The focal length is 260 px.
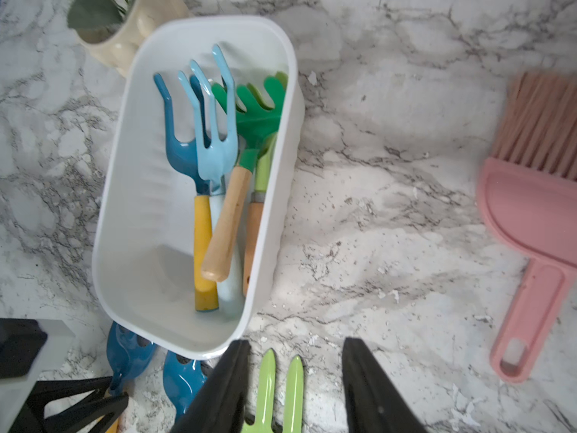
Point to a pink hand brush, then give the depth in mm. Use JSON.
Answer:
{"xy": [571, 204], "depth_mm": 171}

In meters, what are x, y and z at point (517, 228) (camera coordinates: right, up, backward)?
(0.162, -0.008, -0.182)

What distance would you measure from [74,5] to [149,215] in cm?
17.2

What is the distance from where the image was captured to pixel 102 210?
8.99 inches

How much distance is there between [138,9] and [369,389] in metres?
0.290

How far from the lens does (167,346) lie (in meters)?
0.200

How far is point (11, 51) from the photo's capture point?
0.411 meters

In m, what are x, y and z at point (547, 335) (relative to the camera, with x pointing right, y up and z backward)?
(0.174, -0.075, -0.174)

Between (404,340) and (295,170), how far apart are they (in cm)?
16.2

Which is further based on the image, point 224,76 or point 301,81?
point 301,81

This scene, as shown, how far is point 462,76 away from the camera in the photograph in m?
0.202

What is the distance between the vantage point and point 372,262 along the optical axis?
0.711 feet

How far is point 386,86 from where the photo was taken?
22.0 cm

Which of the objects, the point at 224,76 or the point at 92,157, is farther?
the point at 92,157

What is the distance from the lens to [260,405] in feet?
0.773

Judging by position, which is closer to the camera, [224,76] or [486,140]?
[486,140]

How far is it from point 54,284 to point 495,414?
0.488 meters

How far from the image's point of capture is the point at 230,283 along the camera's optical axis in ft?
0.738

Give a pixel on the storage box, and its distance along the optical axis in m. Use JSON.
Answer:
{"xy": [134, 220], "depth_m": 0.256}
